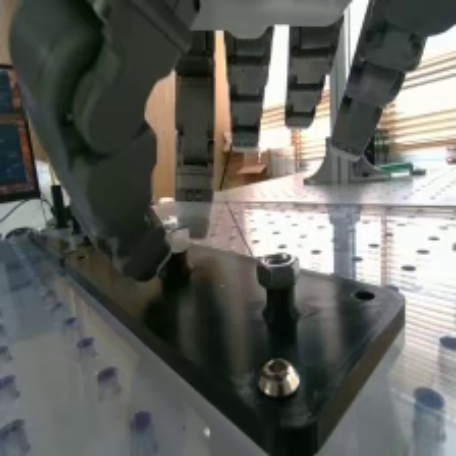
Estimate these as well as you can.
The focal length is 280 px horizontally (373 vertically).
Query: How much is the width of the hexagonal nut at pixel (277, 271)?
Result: It measures about 1.3 centimeters.
